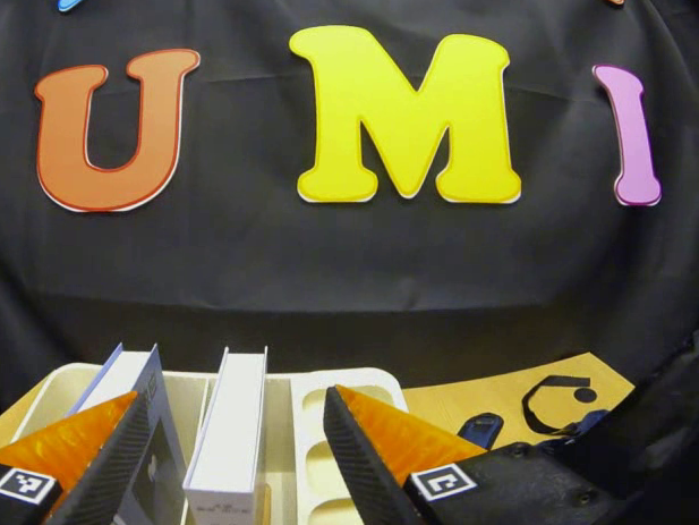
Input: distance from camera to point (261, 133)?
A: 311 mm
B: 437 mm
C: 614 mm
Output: B: 437 mm
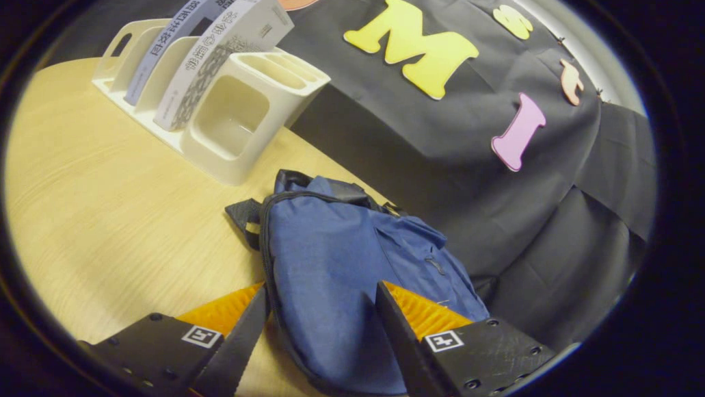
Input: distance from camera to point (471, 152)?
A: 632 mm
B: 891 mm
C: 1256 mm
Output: A: 632 mm
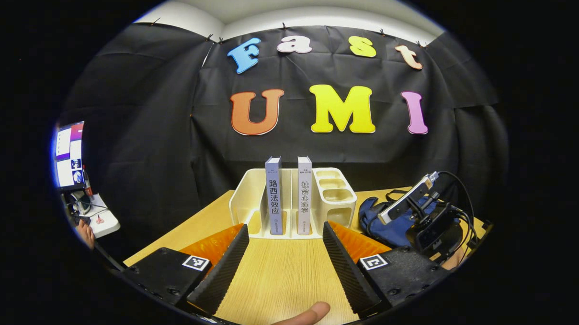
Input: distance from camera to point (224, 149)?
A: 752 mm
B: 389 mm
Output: A: 752 mm
